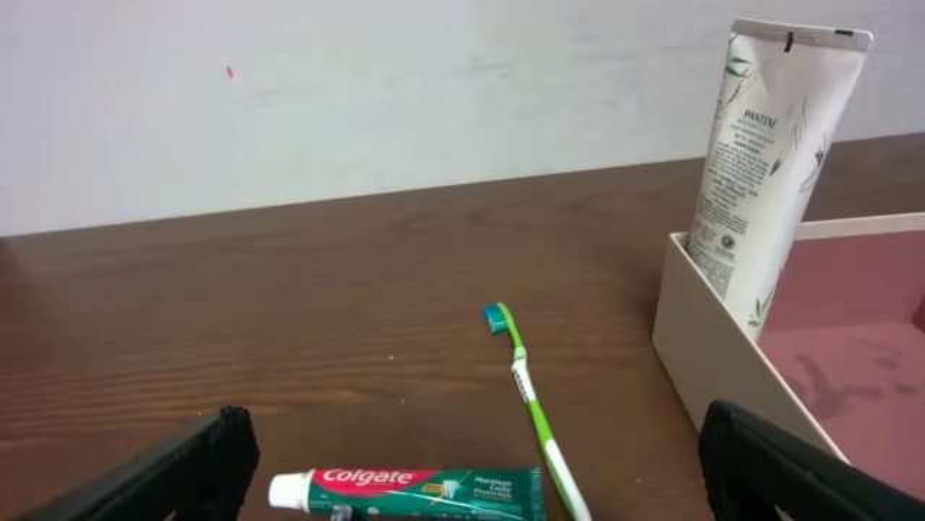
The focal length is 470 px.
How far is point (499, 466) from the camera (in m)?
0.275
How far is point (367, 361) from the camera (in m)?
0.358
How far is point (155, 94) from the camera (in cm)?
53.3
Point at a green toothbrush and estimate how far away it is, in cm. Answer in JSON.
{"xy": [499, 317], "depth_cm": 37.5}
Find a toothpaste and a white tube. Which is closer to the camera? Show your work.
Toothpaste: at (457, 494), depth ≈ 24.3 cm
White tube: at (795, 64), depth ≈ 20.7 cm
Compare the depths: 20.7 < 24.3
Closer: white tube
